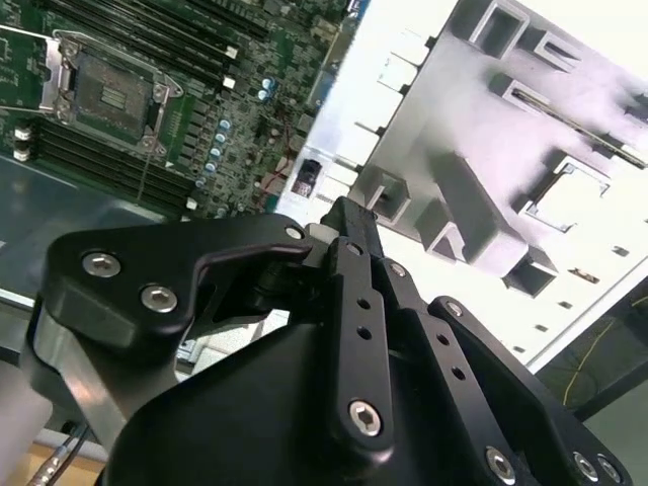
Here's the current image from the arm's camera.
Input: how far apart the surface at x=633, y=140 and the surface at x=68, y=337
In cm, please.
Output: 42.4 centimeters
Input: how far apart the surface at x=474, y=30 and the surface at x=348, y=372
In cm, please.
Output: 27.9 centimeters
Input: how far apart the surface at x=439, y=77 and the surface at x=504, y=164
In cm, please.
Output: 10.0 centimeters
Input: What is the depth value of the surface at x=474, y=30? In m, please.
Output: 0.271 meters
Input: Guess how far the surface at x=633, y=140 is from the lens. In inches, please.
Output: 13.3 inches
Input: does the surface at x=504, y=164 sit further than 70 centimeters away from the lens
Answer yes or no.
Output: no
